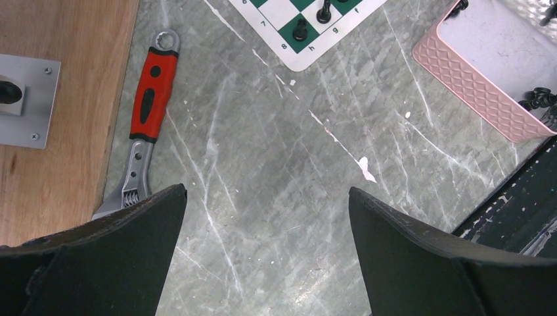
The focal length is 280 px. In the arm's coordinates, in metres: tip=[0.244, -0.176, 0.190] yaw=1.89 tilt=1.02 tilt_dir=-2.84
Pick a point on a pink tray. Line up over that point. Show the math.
Pink tray: at (496, 106)
Going straight down, the gripper lands at: (268, 196)
Gap right in the picture ≈ 0.251 m
Gap up in the picture ≈ 0.100 m
Picture right, in the arm's axes = (cos(yaw), sin(yaw)) = (cos(1.89), sin(1.89)) = (-0.314, 0.949)
Picture up, in the arm's axes = (-sin(yaw), cos(yaw)) = (-0.949, -0.314)
Move = gap right × picture right + gap up × picture up = 0.251 × (-0.314, 0.949) + 0.100 × (-0.949, -0.314) = (-0.174, 0.207) m
Target = tip + move = (0.244, -0.176) + (-0.174, 0.207) = (0.070, 0.031) m
Distance to move = √((-0.174)² + 0.207²) = 0.270 m
Lined up before moving (within 0.02 m)? 0.270 ≥ 0.02, so no
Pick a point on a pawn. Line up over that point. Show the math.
Pawn: at (300, 31)
Going straight down, the gripper lands at: (268, 196)
Gap right in the picture ≈ 0.035 m
Gap up in the picture ≈ 0.194 m
Picture right, in the arm's axes = (cos(yaw), sin(yaw)) = (cos(1.89), sin(1.89)) = (-0.314, 0.949)
Picture up, in the arm's axes = (-sin(yaw), cos(yaw)) = (-0.949, -0.314)
Move = gap right × picture right + gap up × picture up = 0.035 × (-0.314, 0.949) + 0.194 × (-0.949, -0.314) = (-0.195, -0.028) m
Target = tip + move = (0.244, -0.176) + (-0.195, -0.028) = (0.049, -0.204) m
Distance to move = √((-0.195)² + (-0.028)²) = 0.197 m
Lined up before moving (within 0.02 m)? 0.197 ≥ 0.02, so no
